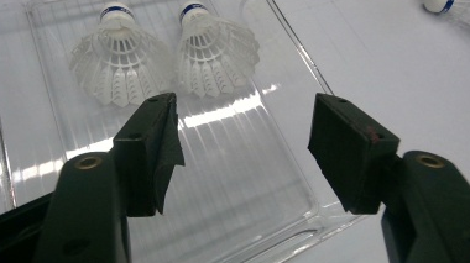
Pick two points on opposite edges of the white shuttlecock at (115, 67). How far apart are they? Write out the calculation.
Real span ≈ 6.5 cm
Edge pixels: (89, 93), (149, 34)
Apparent span = √((149 - 89)² + (93 - 34)²) = 84 px
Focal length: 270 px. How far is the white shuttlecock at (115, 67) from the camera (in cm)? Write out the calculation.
Depth = focal length × real span / apparent span = 270 × 6.5 / 84 = 20.9 cm
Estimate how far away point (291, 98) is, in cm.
23.1
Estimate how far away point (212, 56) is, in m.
0.223
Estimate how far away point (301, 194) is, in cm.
20.1
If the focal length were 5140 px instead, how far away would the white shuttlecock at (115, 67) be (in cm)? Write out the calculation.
Depth = focal length × real span / apparent span = 5140 × 6.5 / 84 = 397.7 cm
